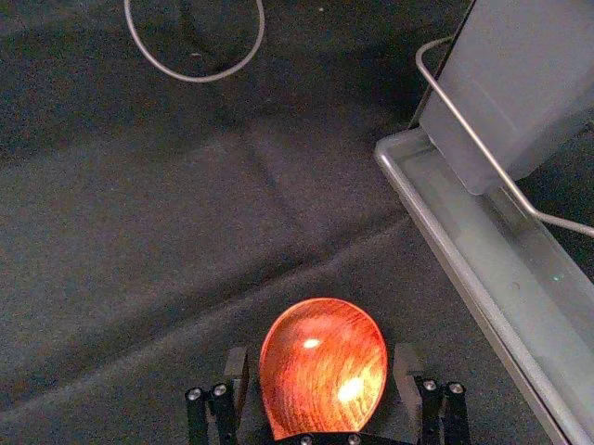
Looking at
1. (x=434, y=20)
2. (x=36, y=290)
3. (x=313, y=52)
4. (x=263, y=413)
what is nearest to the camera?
(x=263, y=413)

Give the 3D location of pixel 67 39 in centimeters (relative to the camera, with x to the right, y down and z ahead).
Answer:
(-18.4, -14.8, 29.1)

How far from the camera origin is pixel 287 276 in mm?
221

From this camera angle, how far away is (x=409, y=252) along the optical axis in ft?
0.750

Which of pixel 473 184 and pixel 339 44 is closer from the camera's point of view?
pixel 473 184

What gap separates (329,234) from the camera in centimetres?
23.3

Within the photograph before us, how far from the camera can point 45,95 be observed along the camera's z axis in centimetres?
26.6

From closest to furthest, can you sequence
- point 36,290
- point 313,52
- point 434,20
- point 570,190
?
point 36,290 < point 570,190 < point 313,52 < point 434,20

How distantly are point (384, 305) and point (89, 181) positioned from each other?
20.5cm

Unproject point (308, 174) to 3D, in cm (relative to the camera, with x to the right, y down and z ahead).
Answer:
(0.8, -3.3, 25.0)

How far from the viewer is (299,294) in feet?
0.713

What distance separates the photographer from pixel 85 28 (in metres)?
0.297

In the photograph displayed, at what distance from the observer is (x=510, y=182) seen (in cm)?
16.5

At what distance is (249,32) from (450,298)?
25.8cm

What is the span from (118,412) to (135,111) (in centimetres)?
19.7

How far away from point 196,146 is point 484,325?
216mm

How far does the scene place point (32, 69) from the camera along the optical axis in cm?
27.6

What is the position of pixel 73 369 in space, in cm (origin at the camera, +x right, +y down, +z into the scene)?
(-11.8, 7.8, 19.2)

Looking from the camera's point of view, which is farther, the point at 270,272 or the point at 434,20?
the point at 434,20

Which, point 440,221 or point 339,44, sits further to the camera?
point 339,44

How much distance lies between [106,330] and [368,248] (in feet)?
0.522

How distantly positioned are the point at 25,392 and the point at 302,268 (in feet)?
0.523

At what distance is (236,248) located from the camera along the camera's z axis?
0.742ft
